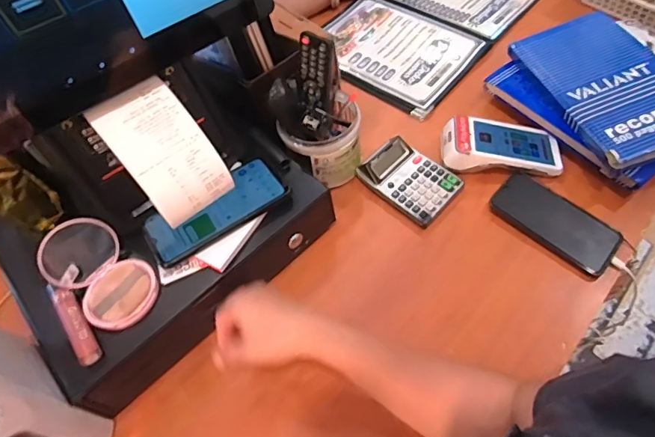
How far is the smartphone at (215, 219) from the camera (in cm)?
52.1
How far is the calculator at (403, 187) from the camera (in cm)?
64.8
